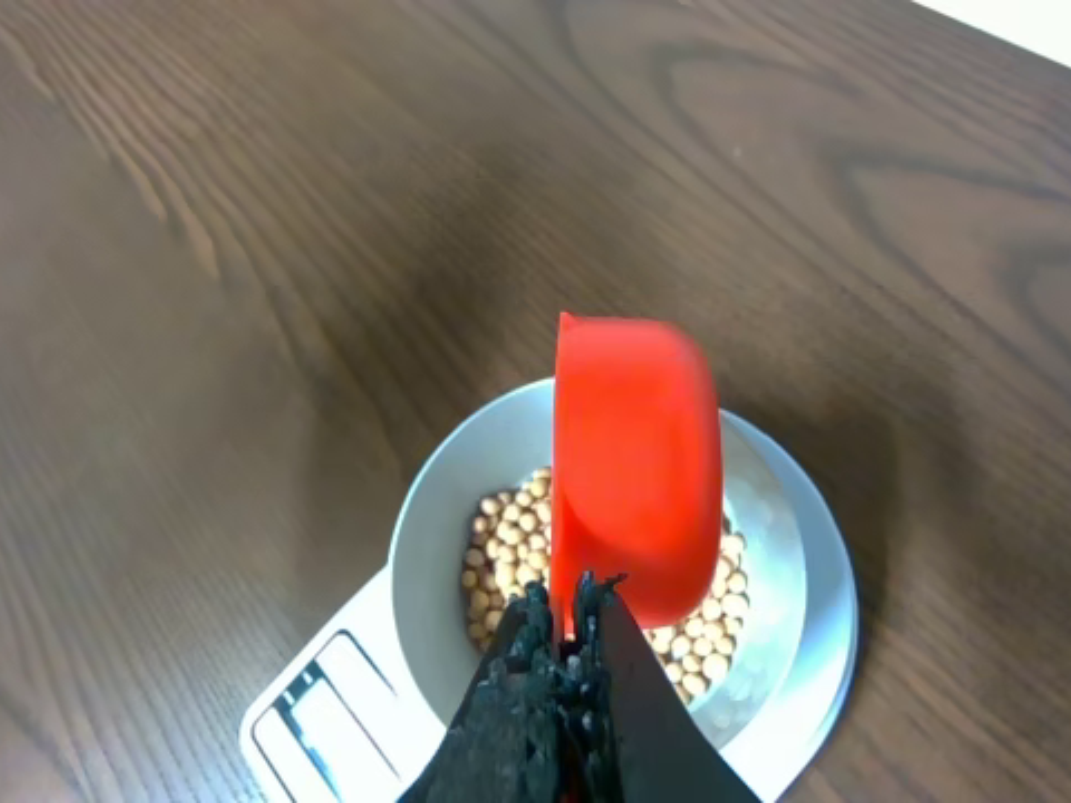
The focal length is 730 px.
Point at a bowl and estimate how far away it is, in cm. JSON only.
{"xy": [494, 449], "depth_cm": 24.3}
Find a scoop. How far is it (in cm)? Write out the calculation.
Pixel: (637, 409)
Endpoints: (557, 472), (722, 477)
Size in the image = √((722 - 557)² + (477 - 472)²) = 165 px
True size ≈ 3.0 cm
Depth = focal length · true size / size in the image = 730 · 3.0 / 165 = 13.3 cm
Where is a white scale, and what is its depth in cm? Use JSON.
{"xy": [340, 732], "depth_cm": 26.6}
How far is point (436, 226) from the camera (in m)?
0.374
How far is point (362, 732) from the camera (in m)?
0.265
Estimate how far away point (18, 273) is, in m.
0.423
